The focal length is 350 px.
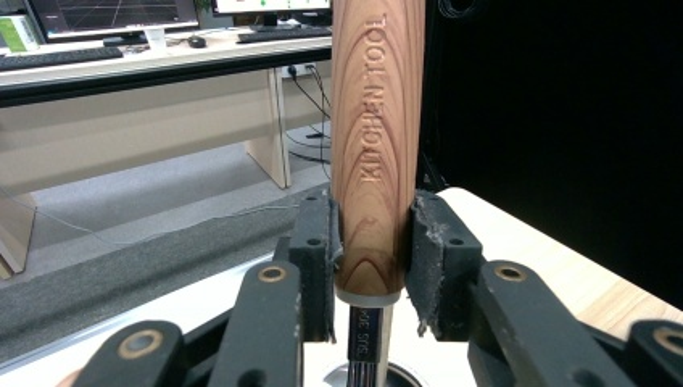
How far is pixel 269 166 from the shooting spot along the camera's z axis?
79.77 inches

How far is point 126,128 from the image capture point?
1.384 meters

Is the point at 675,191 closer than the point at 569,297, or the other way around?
the point at 569,297

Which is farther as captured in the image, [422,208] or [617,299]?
[617,299]

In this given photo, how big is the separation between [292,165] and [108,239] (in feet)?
3.417

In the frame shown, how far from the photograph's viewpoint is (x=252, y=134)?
1704mm

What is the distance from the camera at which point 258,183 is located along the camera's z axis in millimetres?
2017

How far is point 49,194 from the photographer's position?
1.882m

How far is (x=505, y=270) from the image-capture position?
0.072 metres

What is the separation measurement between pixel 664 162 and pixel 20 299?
6.785 feet

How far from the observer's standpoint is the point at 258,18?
6.426ft

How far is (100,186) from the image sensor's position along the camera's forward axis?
1.961m

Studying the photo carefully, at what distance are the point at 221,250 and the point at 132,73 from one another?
833 mm

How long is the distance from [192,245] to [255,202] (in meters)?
0.411

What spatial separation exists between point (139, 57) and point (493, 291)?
5.007ft

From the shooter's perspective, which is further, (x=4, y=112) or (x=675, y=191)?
(x=4, y=112)

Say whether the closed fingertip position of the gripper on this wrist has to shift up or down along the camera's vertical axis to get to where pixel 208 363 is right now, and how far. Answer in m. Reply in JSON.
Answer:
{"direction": "down", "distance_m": 0.024}

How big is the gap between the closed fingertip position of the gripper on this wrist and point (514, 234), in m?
0.560

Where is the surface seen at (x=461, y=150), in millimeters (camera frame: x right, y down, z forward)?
(472, -170, 1378)

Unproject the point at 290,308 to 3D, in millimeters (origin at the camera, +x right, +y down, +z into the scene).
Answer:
(-9, 20, 61)

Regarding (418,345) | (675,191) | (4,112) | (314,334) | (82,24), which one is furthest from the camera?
(82,24)

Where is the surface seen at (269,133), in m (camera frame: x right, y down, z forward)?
(-0.362, -0.306, 1.760)

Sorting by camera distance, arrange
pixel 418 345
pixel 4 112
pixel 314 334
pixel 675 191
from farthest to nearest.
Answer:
pixel 4 112 > pixel 675 191 > pixel 418 345 > pixel 314 334

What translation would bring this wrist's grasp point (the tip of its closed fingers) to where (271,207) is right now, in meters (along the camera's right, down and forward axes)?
(-0.376, 0.062, 1.711)

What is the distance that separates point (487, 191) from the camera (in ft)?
4.322

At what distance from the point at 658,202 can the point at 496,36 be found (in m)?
0.640

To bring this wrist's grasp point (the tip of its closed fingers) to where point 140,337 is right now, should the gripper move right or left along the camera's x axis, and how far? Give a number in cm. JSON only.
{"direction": "left", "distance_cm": 4.3}
